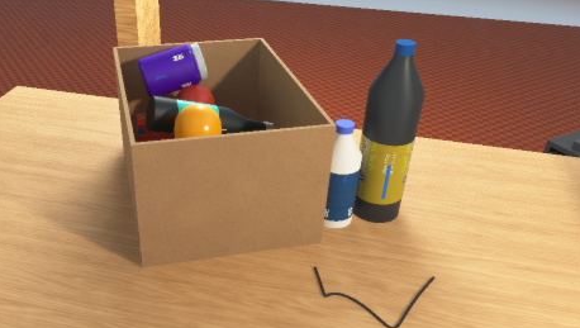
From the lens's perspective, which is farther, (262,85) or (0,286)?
(262,85)

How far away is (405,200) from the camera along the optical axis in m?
1.099

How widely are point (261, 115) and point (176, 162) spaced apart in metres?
0.443

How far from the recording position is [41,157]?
114.1 cm

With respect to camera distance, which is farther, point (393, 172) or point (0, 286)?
point (393, 172)

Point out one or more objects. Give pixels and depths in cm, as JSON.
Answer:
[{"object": "bottle", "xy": [342, 176], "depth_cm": 95.3}, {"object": "jar", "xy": [172, 70], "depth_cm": 104.9}]

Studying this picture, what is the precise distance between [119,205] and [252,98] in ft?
1.258

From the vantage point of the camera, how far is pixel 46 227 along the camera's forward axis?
944 millimetres

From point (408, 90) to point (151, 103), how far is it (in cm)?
42.1

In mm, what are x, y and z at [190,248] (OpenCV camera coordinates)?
(-157, 134, 887)

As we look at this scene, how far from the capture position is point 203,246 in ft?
2.929

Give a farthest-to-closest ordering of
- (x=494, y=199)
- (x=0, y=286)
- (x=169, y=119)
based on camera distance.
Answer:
(x=494, y=199)
(x=169, y=119)
(x=0, y=286)

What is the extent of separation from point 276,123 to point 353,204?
9.10 inches

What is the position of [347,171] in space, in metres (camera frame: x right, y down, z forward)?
(0.093, 0.013, 0.950)

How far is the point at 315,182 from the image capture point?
89.9cm

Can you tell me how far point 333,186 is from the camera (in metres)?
0.964

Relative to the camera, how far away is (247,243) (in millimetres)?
918

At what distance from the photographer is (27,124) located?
4.133 feet
